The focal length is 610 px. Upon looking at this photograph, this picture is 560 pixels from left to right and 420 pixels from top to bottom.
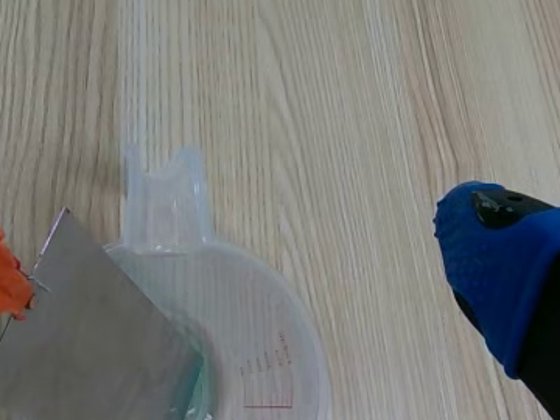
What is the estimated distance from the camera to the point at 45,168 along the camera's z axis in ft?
0.913

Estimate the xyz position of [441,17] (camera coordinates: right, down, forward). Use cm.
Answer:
(9.7, -11.7, 37.0)

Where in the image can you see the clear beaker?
[277, 364]

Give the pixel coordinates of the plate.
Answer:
(91,355)

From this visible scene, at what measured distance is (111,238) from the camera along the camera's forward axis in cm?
27.7

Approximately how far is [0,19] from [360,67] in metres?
0.192

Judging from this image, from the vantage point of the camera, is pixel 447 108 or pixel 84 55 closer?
pixel 84 55

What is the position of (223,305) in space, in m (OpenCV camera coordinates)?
(-0.021, 0.035, 0.227)

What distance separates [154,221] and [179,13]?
0.489 feet

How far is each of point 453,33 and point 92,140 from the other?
0.731 ft

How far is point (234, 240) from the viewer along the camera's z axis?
0.293 m

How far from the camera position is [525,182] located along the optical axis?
0.348 m

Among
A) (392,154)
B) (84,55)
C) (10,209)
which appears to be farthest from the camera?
(392,154)

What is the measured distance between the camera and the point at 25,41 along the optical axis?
0.968 feet

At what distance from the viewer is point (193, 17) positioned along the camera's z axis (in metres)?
0.324

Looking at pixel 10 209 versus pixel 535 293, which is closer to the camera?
pixel 535 293

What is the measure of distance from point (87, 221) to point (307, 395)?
0.138 metres

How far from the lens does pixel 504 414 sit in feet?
0.990

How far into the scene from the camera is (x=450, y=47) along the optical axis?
0.364 m
